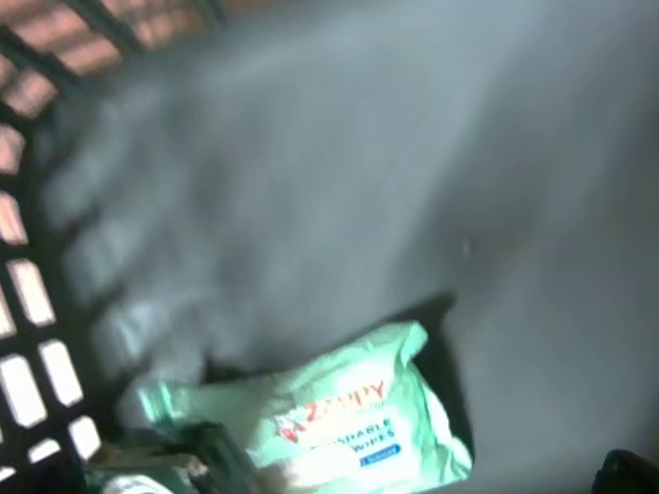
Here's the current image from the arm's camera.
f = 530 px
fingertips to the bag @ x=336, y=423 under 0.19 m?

yes

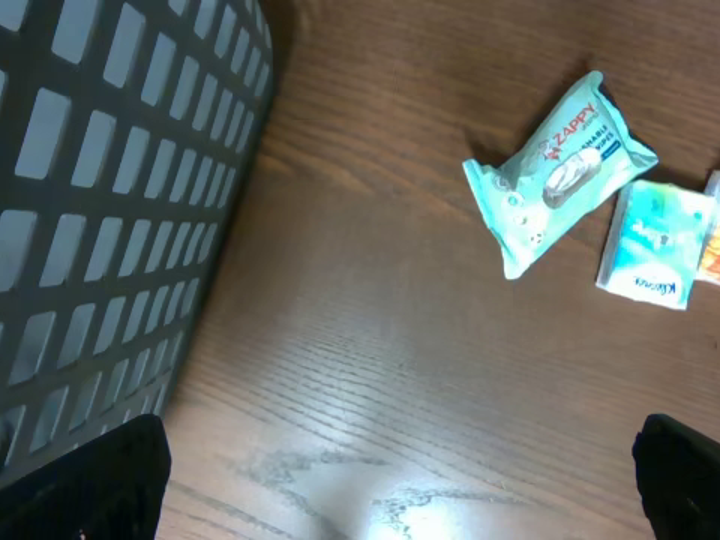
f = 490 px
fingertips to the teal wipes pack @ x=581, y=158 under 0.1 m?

no

